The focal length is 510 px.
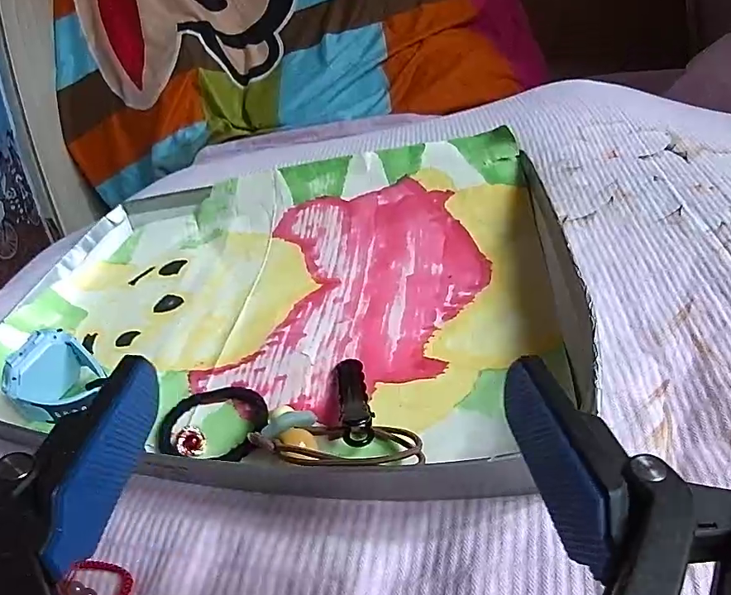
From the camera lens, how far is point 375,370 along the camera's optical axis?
246 millimetres

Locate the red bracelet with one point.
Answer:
(100,580)

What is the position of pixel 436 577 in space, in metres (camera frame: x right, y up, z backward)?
(0.026, -0.097, -0.155)

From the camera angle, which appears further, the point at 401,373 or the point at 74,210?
the point at 74,210

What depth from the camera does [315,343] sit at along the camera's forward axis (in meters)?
0.271

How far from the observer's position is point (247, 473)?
0.181m

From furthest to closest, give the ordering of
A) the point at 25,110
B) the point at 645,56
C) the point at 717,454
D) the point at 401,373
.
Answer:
the point at 645,56, the point at 25,110, the point at 401,373, the point at 717,454

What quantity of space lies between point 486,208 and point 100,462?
283 mm

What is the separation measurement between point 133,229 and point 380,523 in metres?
0.355

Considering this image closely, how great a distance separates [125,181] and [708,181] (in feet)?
4.446

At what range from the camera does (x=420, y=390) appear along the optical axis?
9.11 inches

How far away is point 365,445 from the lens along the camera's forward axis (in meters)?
0.207

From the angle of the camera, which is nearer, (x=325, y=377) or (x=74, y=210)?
(x=325, y=377)

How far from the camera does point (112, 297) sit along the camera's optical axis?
34.9 centimetres

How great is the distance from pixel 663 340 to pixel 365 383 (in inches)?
5.68

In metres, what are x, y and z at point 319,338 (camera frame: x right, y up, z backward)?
(-0.024, -0.022, -0.273)

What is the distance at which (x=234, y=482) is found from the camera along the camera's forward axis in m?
0.188

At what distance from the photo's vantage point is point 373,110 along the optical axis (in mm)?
1104
